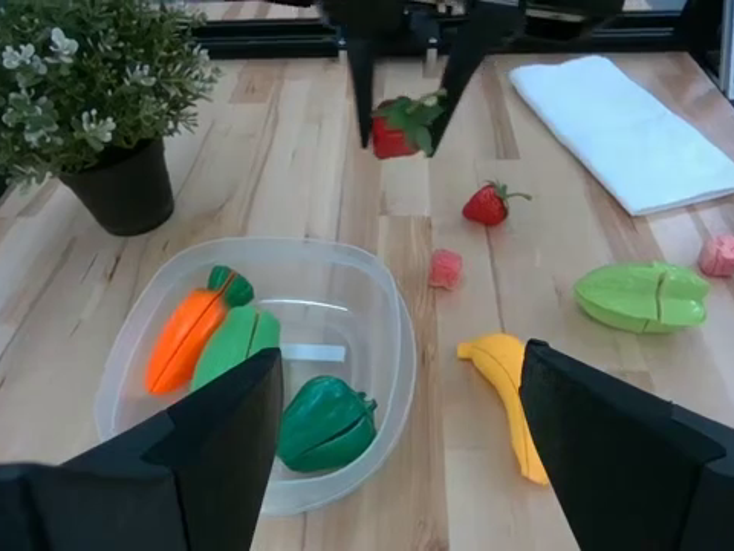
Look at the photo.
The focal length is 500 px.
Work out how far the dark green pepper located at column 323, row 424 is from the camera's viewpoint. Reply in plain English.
The dark green pepper located at column 323, row 424 lies at roughly 25.3 centimeters from the camera.
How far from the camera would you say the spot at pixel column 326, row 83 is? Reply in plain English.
The depth of the spot at pixel column 326, row 83 is 58.1 centimeters.
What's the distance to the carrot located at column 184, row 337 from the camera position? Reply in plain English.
From the viewpoint of this photo, the carrot located at column 184, row 337 is 29.8 centimeters away.
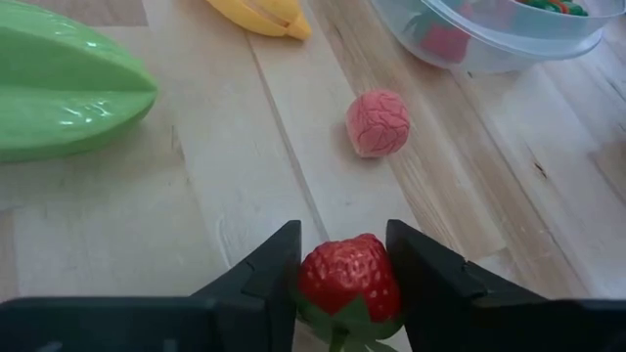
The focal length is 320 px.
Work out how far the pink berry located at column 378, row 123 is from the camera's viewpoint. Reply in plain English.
The pink berry located at column 378, row 123 lies at roughly 13.0 centimeters from the camera.
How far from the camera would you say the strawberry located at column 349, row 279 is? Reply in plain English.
The depth of the strawberry located at column 349, row 279 is 8.5 centimeters.
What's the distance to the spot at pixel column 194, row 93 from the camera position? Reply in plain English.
From the viewpoint of this photo, the spot at pixel column 194, row 93 is 13.4 centimeters away.
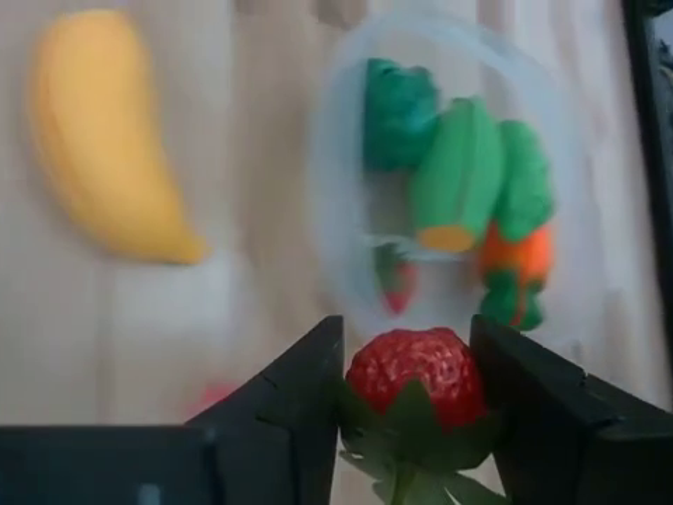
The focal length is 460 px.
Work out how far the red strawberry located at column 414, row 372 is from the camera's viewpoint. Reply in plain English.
The red strawberry located at column 414, row 372 lies at roughly 8.6 centimeters from the camera.
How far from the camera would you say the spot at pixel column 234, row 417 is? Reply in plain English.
The depth of the spot at pixel column 234, row 417 is 6.1 centimeters.
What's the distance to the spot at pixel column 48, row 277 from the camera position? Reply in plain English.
From the viewpoint of this photo, the spot at pixel column 48, row 277 is 16.3 centimeters away.
